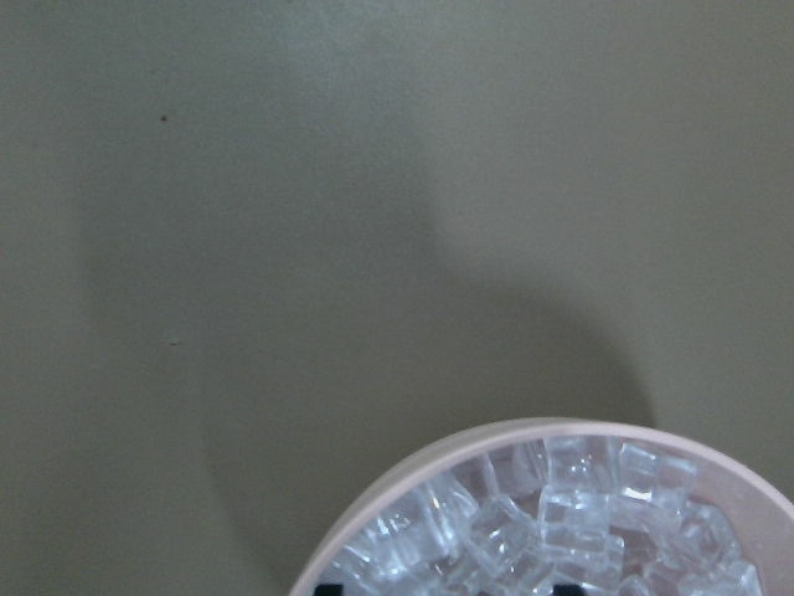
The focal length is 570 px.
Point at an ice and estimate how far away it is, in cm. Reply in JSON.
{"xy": [503, 530], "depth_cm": 20.2}
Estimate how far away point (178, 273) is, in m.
0.25
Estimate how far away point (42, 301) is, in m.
0.24
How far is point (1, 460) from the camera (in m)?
0.25
